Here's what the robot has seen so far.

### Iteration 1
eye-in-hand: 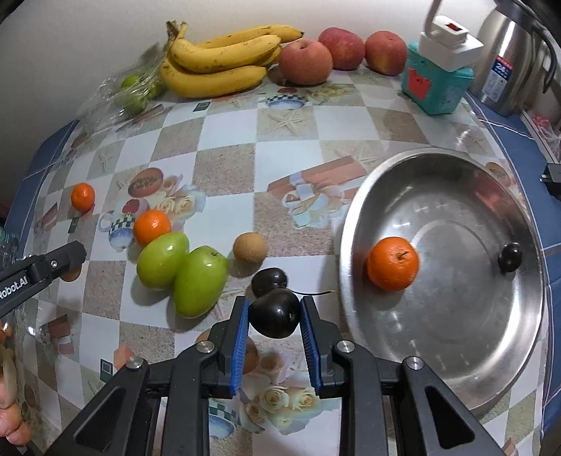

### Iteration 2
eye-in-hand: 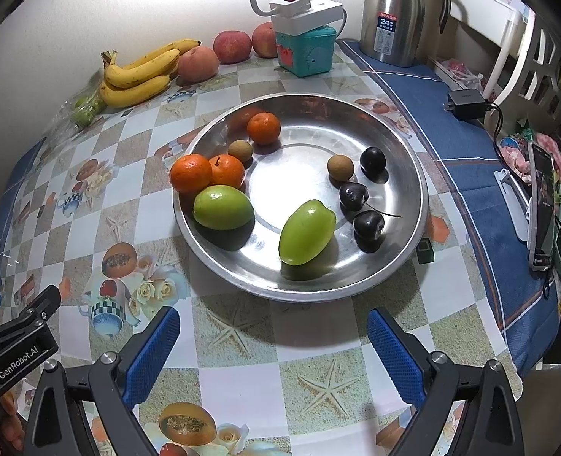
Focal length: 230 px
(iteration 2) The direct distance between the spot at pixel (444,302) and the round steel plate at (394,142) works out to 6.6 inches.
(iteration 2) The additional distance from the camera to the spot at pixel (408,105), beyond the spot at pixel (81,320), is 4.5 inches.
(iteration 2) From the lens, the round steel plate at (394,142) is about 8.4 inches away.
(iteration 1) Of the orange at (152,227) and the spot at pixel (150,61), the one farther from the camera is the spot at pixel (150,61).
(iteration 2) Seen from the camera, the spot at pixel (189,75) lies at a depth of 12.3 inches.
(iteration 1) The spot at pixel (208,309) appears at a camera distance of 6.3 inches.
